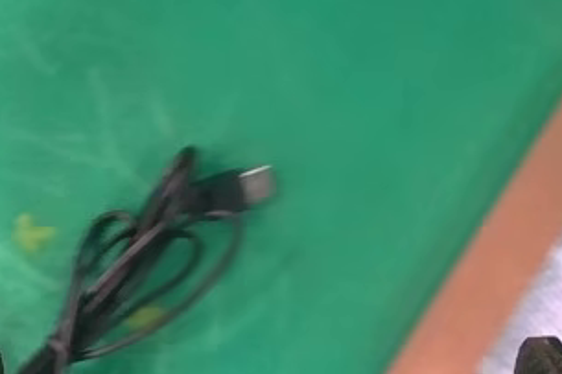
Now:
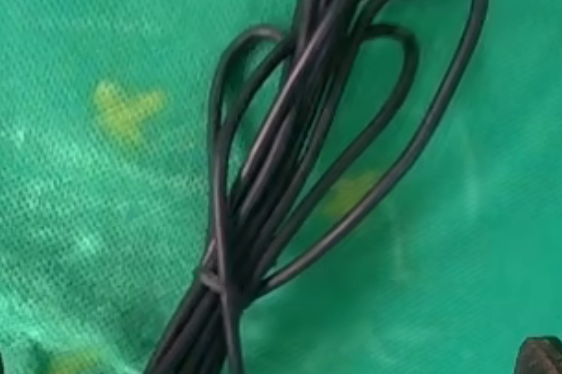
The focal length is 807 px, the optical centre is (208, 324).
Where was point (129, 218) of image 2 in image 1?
[14, 294]
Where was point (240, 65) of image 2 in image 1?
[103, 229]
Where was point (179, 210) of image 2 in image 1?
[45, 298]
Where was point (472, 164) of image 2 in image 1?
[217, 318]
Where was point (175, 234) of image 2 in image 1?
[39, 312]
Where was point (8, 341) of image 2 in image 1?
out of view
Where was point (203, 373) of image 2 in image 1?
out of view
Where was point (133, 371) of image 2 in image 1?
out of view
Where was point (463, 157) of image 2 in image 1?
[213, 313]
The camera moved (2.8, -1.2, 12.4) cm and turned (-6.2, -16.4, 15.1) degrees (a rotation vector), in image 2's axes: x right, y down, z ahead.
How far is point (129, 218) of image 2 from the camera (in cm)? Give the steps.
Match in image 1: (14, 294)
Lens distortion: small
With the camera's turn undone = (14, 294) rotated by (6.2, 16.4, -15.1) degrees = (233, 229)
Disparity in x = 233 − 129 = 104 px
Pixels from centre = 233 − 208 = 25 px
Depth = (focal length × move right − pixels from centre × move ahead) ÷ disparity = (807 × 2.8 − 25 × 12.4) ÷ 104 = (2259.6 − 310) ÷ 104 = 1949.6 ÷ 104 = 18.7 cm
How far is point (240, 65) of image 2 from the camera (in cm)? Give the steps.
Match in image 1: (103, 229)
Lens distortion: small
With the camera's turn undone = (103, 229) rotated by (6.2, 16.4, -15.1) degrees = (300, 140)
Disparity in y = 140 − 65 = 75 px
Pixels from centre = 140 − 324 = -184 px
Depth = (focal length × move down − pixels from centre × move ahead) ÷ disparity = (807 × (-1.2) − (-184) × 12.4) ÷ 75 = (-968.4 − (-2281.6)) ÷ 75 = 1313.2 ÷ 75 = 17.5 cm
